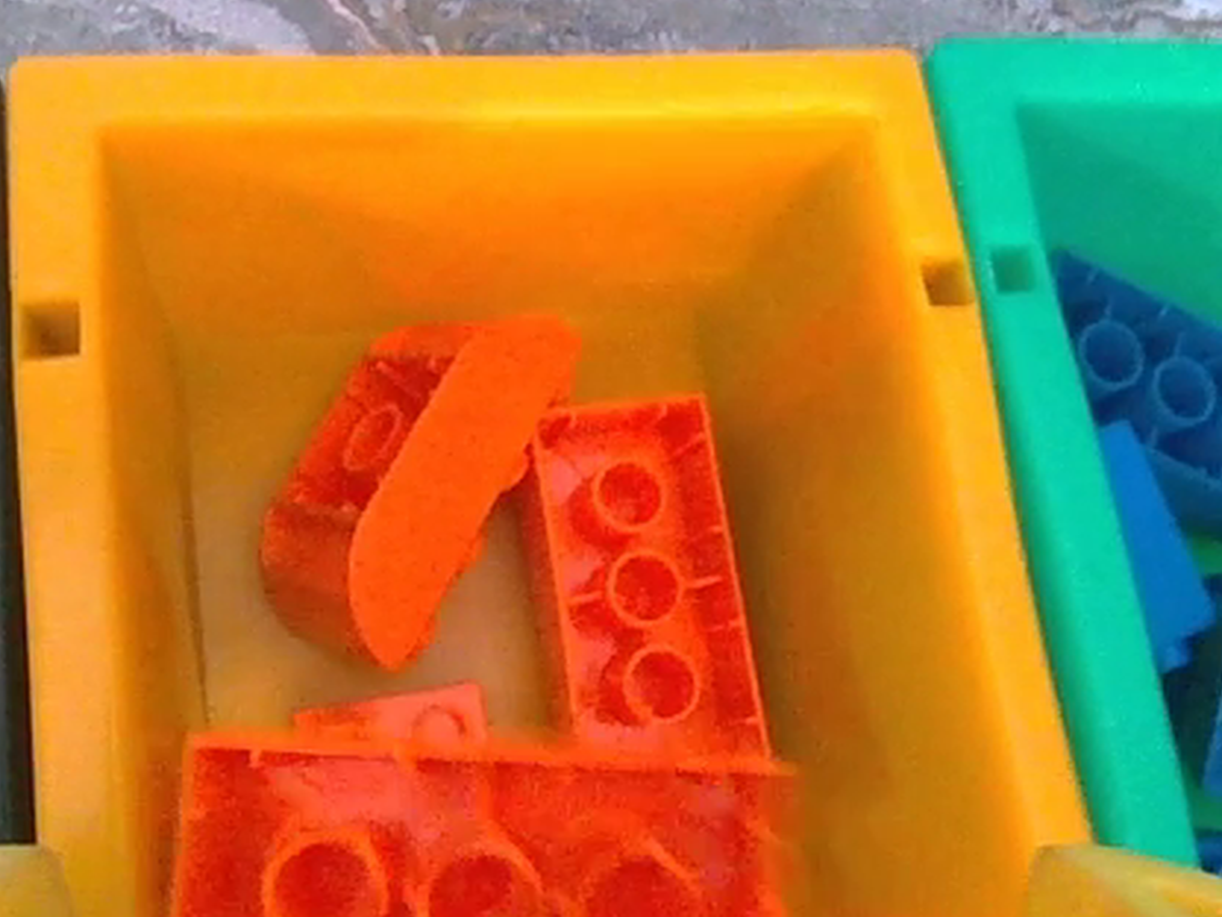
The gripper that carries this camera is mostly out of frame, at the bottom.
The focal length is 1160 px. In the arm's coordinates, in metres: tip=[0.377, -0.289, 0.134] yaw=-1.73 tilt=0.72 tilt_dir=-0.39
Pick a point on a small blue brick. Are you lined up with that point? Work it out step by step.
Small blue brick: at (1173, 598)
Where the gripper would land if lowered vertically: (418, 845)
Error right in the image: about 0.125 m
Error up in the image: about 0.040 m
Image right, in the arm's axes = (cos(yaw), sin(yaw)) = (cos(-1.73), sin(-1.73)) = (-0.159, -0.987)
Image up, in the arm's axes = (-sin(yaw), cos(yaw)) = (0.987, -0.159)
Move = error right * image right + error up * image up = 0.125 * (-0.159, -0.987) + 0.040 * (0.987, -0.159) = (0.020, -0.130) m
New position = tip + move = (0.377, -0.289) + (0.020, -0.130) = (0.397, -0.419) m
Distance to move = sqrt(0.020^2 + (-0.130)^2) = 0.132 m
Lined up (within 0.02 m)? 0.132 >= 0.02, so no
